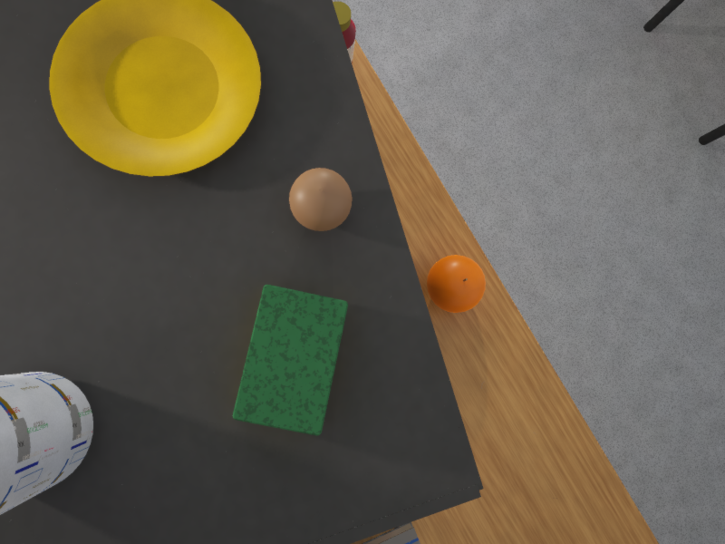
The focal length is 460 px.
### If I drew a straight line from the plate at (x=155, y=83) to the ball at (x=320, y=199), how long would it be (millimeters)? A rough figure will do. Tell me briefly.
Roughly 159 millimetres in a straight line.

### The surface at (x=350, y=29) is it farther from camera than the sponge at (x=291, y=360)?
yes

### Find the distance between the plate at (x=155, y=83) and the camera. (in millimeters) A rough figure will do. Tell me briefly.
Somewhere near 338 millimetres.

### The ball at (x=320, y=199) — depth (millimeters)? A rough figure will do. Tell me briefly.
It's about 298 millimetres away.

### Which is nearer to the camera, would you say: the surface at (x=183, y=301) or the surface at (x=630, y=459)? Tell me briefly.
The surface at (x=183, y=301) is closer to the camera.

